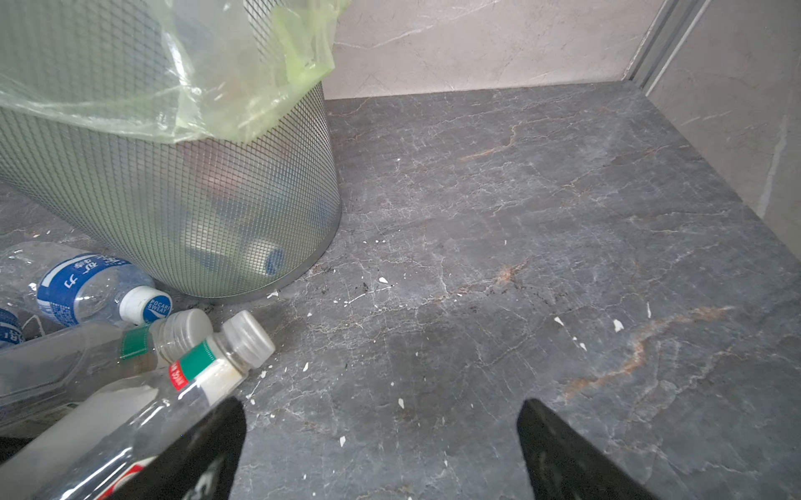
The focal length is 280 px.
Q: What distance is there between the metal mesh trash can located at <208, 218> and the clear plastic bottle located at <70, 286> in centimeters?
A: 14.4 centimetres
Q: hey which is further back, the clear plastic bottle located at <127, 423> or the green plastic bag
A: the clear plastic bottle
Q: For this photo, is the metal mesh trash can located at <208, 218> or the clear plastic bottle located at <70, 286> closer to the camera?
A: the metal mesh trash can
